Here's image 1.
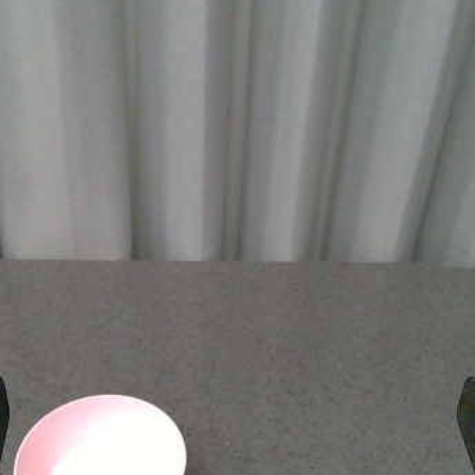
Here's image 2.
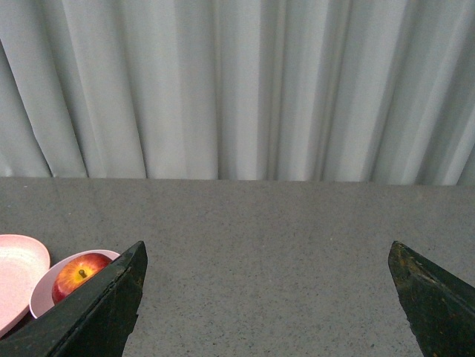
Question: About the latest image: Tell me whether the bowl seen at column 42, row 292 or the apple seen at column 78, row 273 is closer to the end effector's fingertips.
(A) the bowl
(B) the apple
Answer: B

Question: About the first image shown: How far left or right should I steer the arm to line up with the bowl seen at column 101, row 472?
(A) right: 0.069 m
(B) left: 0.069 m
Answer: B

